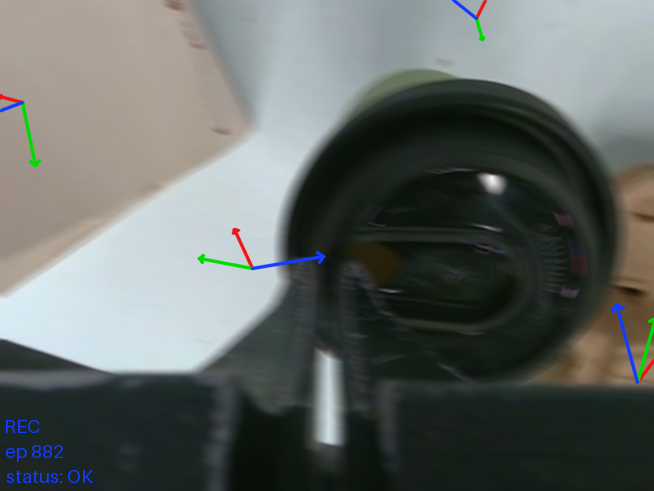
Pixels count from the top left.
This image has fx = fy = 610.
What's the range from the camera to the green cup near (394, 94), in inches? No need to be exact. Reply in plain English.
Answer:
Relative to the camera, the green cup near (394, 94) sits at a depth of 6 inches.
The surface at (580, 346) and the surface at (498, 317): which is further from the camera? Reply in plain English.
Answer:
Of the pair the surface at (580, 346) and the surface at (498, 317), the one farther out is the surface at (580, 346).
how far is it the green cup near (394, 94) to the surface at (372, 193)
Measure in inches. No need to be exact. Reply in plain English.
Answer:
Going straight from the green cup near (394, 94) to the surface at (372, 193) covers 1 inch.
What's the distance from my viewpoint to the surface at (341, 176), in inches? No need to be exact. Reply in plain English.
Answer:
Seen from the camera, the surface at (341, 176) lies at a depth of 6 inches.
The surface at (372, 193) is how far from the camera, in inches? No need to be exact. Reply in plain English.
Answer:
Seen from the camera, the surface at (372, 193) lies at a depth of 6 inches.
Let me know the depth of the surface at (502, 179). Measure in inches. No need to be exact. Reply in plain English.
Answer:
The distance from the camera to the surface at (502, 179) is 6 inches.
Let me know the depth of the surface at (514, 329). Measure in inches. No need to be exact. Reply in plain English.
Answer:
The surface at (514, 329) lies at roughly 6 inches from the camera.
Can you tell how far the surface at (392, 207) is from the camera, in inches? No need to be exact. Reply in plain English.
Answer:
The surface at (392, 207) appears at a camera distance of 6 inches.
